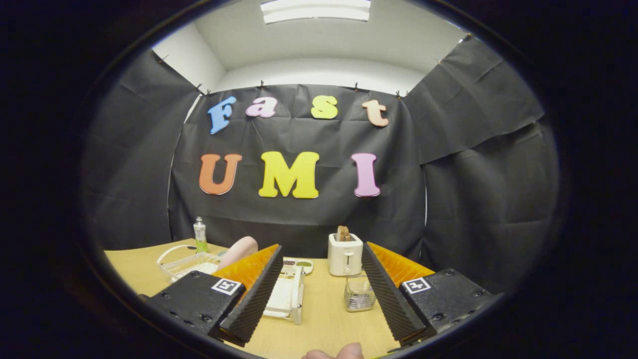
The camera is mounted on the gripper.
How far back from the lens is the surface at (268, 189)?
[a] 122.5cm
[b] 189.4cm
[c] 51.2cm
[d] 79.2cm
[d]
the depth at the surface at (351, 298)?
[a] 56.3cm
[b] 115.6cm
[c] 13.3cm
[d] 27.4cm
[d]
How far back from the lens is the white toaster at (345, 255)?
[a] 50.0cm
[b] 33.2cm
[a]
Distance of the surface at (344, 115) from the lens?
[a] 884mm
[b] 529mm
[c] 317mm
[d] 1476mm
[a]
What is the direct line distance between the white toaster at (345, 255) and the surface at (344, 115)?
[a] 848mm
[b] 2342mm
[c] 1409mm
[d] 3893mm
[a]
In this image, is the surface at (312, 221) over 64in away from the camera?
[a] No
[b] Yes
[a]
